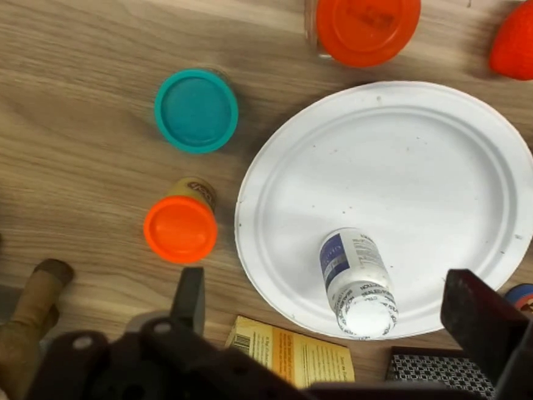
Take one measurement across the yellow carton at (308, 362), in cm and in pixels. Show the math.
Real span ≈ 11.6 cm
Opposite edges: (227, 338), (355, 377)
Apparent span = √((355 - 227)² + (377 - 338)²) = 134 px
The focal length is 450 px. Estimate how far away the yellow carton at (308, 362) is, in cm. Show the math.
Depth = focal length · real span / apparent span = 450 · 11.6 / 134 = 39.0 cm
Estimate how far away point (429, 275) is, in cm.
37.4
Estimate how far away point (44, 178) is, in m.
0.359
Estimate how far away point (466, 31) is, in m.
0.286
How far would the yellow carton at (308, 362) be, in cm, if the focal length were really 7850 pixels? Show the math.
Depth = focal length · real span / apparent span = 7850 · 11.6 / 134 = 679.6 cm
